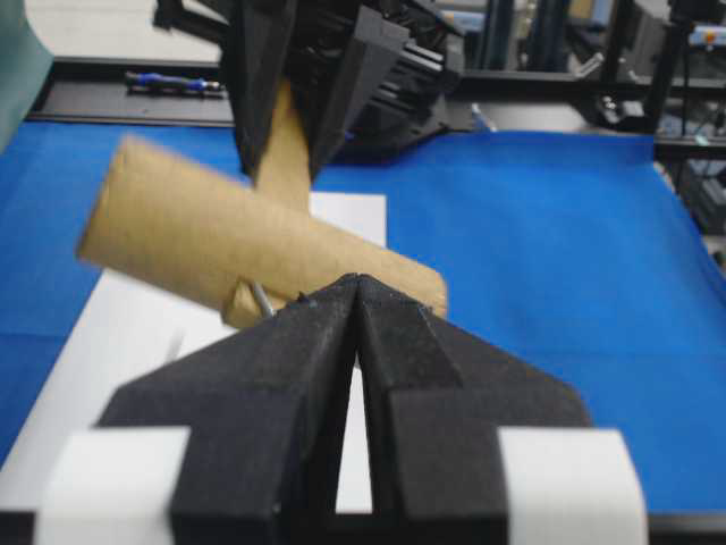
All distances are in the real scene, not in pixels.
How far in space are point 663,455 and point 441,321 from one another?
1.243ft

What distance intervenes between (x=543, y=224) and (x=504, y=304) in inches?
5.08

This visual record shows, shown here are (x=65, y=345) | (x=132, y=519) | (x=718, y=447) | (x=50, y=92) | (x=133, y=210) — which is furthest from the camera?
(x=50, y=92)

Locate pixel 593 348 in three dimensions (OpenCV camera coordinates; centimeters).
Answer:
(17.6, 5.7, 52.1)

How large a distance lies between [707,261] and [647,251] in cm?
4.8

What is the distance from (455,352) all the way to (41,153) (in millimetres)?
708

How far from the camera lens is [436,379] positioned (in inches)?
3.43

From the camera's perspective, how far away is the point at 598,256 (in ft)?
2.013

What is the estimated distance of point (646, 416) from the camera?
1.538 ft

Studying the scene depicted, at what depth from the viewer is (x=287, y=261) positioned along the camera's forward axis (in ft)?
0.680

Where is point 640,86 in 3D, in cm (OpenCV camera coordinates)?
(35.9, -22.6, 89.2)

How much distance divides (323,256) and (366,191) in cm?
47.7

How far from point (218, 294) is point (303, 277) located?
0.025 meters

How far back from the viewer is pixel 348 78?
285mm

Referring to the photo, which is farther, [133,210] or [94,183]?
[94,183]

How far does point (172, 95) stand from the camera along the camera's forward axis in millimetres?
855

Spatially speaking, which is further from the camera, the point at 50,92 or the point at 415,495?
the point at 50,92

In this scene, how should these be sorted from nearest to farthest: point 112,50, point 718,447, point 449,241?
point 718,447 < point 449,241 < point 112,50

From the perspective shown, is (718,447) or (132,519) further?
(718,447)

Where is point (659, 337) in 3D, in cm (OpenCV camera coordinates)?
(22.8, 5.1, 53.1)

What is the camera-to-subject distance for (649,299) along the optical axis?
1.865 feet

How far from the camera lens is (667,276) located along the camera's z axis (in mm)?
593

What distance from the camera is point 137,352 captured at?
495mm
